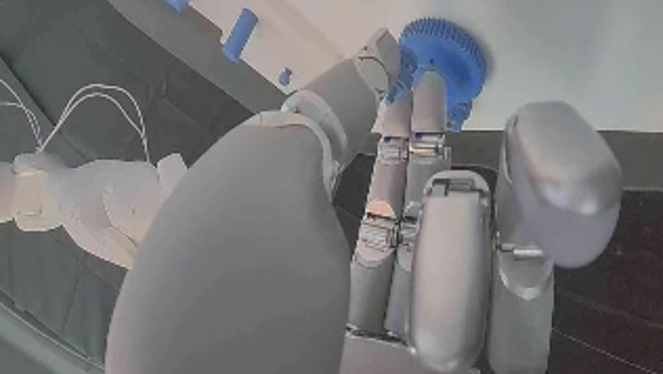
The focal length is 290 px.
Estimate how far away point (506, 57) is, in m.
0.136
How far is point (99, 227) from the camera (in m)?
0.297
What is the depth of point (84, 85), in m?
0.904
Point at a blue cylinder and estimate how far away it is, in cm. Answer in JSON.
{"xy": [246, 22], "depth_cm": 24.1}
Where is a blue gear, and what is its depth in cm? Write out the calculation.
Position in the image: (435, 43)
Edges: (413, 23), (474, 99)
Size in pixels = sqrt((474 - 413)^2 + (99 - 23)^2) = 97 px
Actual size ≈ 5.0 cm
Depth = focal length * actual size / size in pixels = 290 * 5.0 / 97 = 14.9 cm
